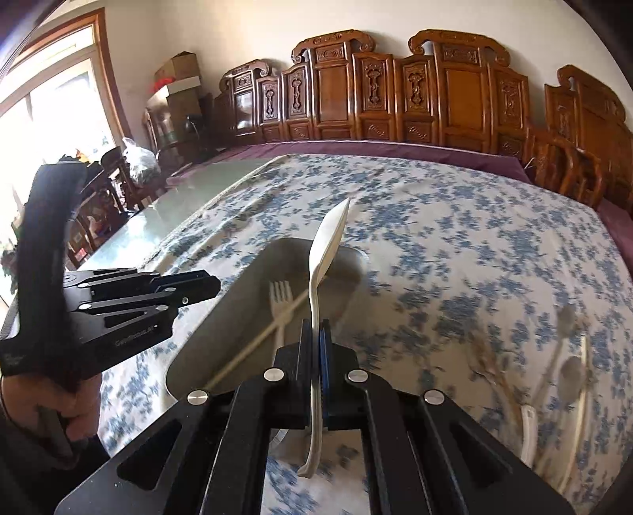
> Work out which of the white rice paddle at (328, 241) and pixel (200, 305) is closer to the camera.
white rice paddle at (328, 241)
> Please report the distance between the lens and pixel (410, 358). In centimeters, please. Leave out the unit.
20
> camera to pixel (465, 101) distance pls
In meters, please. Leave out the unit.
0.78
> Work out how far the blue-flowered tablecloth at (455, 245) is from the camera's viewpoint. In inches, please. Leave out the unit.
12
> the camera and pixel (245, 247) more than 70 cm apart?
no
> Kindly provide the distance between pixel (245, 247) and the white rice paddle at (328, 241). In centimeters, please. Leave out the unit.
27
